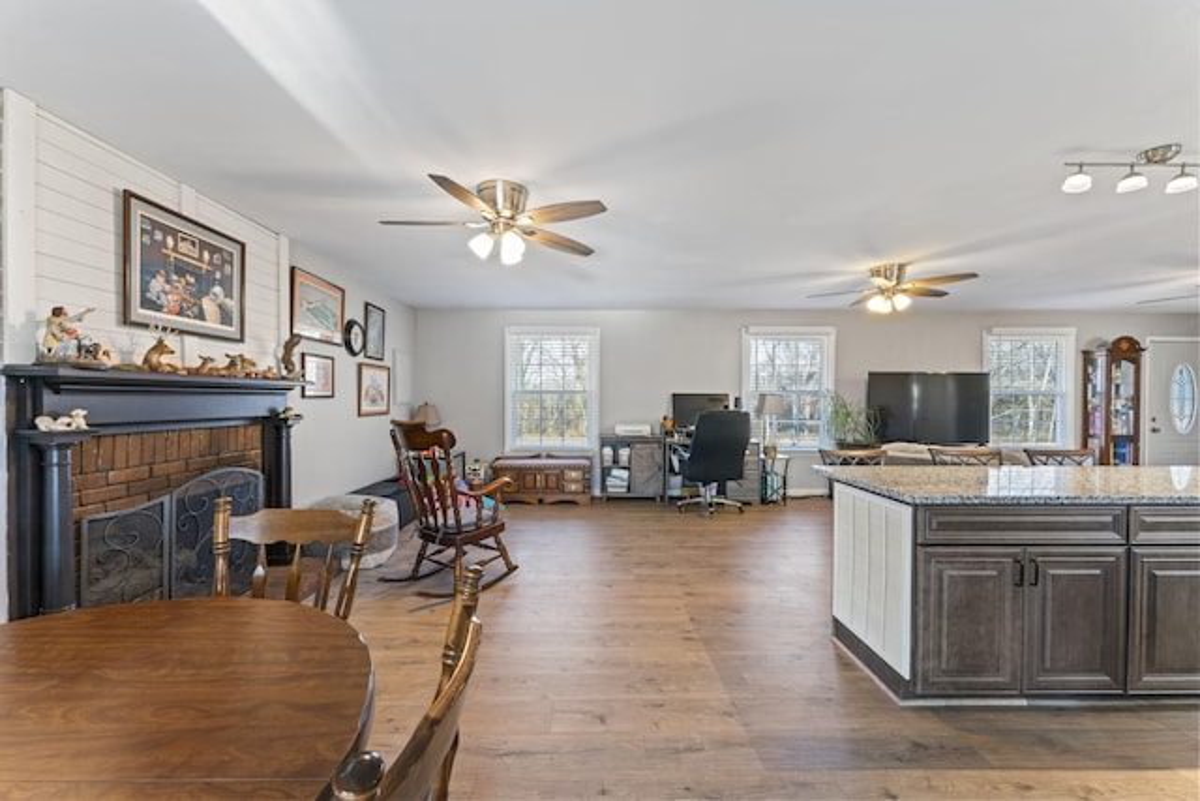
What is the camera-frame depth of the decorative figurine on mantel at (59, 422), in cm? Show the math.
Opposite edges: (34, 422), (87, 419)
Real size parallel to the image plane ≈ 21.1 cm
Apparent size = √((87 − 34)² + (422 − 419)²) = 53 px
Focal length ≈ 510 px
Depth = focal length × real size / apparent size = 510 × 21.1 / 53 = 203.0 cm
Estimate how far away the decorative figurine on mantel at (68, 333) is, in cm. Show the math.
Opposite edges: (40, 354), (97, 354)
Real size parallel to the image plane ≈ 23.2 cm
Apparent size = 97 − 40 = 57 px
Depth = focal length × real size / apparent size = 510 × 23.2 / 57 = 207.6 cm
